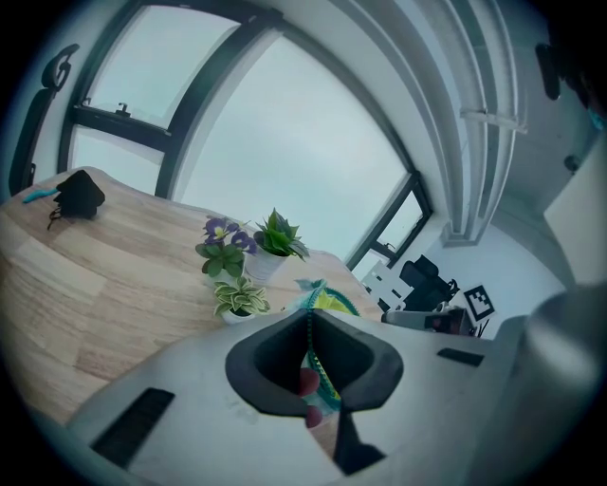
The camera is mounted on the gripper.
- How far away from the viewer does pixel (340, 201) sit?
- Approximately 111.8 centimeters
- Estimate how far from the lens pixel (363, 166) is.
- Approximately 101.2 centimeters
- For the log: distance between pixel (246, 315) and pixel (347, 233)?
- Approximately 127.1 centimeters
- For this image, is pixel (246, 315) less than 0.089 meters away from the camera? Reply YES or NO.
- NO
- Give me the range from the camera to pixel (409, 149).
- Approximately 94.2 centimeters
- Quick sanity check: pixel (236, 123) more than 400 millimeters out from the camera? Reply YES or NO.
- YES
